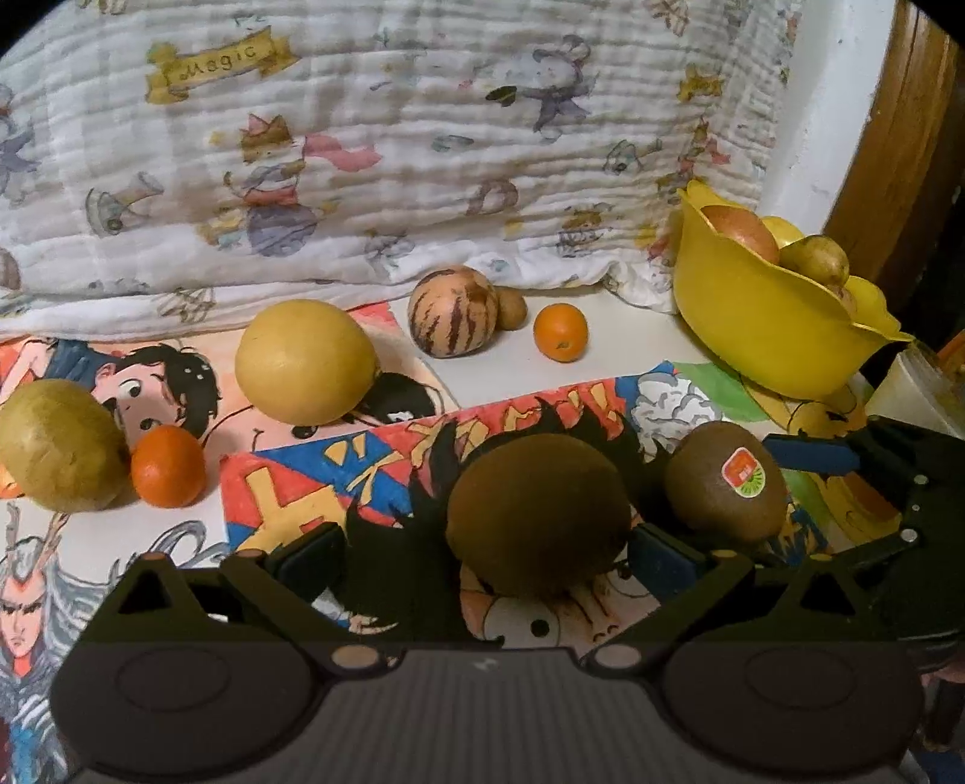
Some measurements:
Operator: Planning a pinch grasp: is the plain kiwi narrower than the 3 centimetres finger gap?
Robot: no
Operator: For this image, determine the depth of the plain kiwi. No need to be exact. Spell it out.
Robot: fourteen centimetres
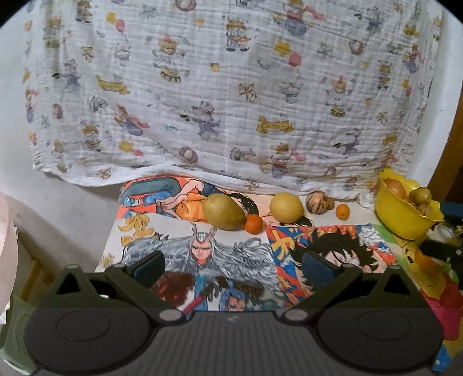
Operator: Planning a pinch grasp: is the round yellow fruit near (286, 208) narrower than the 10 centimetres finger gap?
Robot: yes
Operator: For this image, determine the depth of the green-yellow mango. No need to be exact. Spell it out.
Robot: thirty-three centimetres
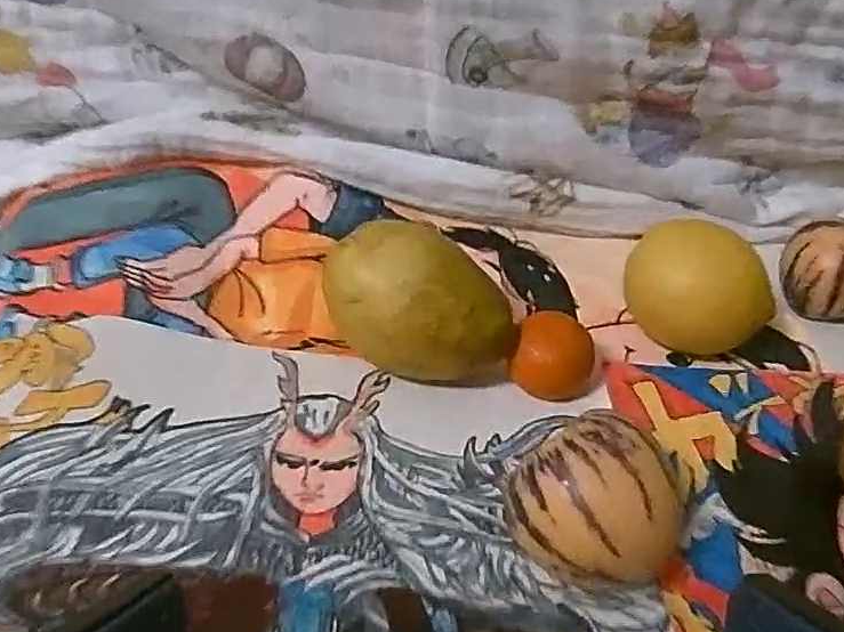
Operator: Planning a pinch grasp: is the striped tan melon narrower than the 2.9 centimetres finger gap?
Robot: no
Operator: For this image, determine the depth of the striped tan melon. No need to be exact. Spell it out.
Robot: twenty-three centimetres
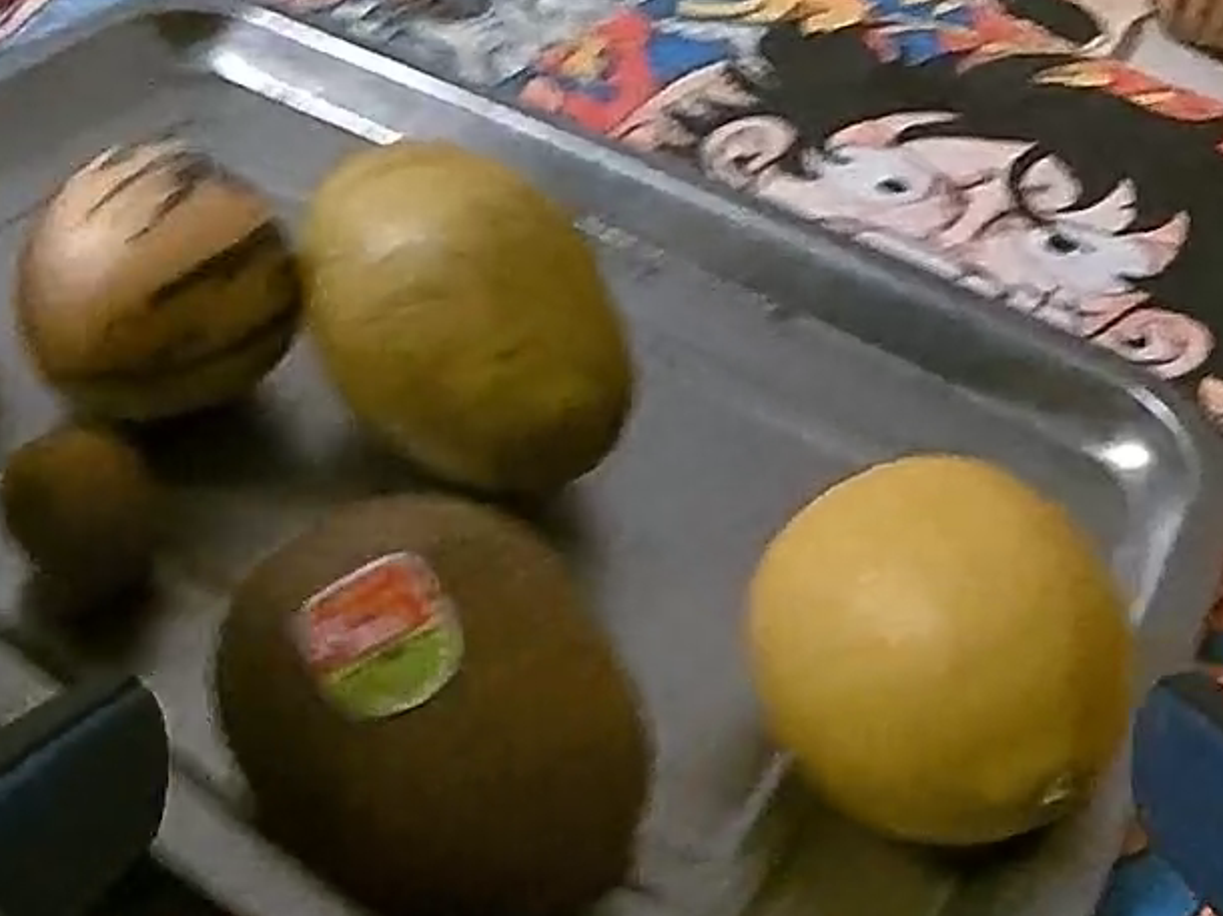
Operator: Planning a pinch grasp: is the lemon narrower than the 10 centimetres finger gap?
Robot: yes
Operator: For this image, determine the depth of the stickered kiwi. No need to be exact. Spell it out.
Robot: nineteen centimetres
